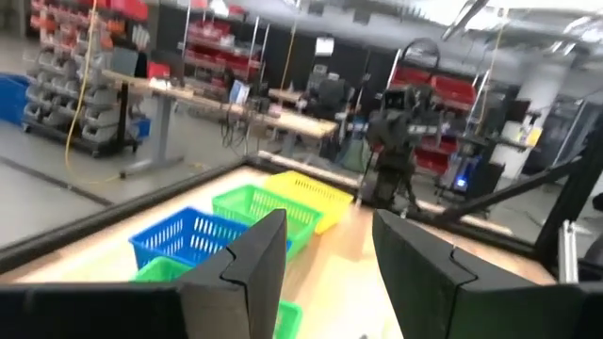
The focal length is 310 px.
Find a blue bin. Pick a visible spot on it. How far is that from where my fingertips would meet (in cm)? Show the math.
Where the fingertips would meet: at (332, 225), depth ≈ 11.0 cm
Blue bin: at (15, 97), depth ≈ 279.9 cm
Ahead = object depth - fingertip depth = 279.9 - 11.0 = 268.9 cm
Right of the fingertips ≈ -268.1 cm
Down from the fingertips ≈ -71.4 cm
Straight-line distance = sqrt(ahead^2 + right^2 + down^2) = sqrt(268.9^2 + (-268.1)^2 + (-71.4)^2) = 386.4 cm
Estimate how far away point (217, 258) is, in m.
0.070
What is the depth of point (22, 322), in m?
0.036
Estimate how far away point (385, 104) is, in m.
0.593
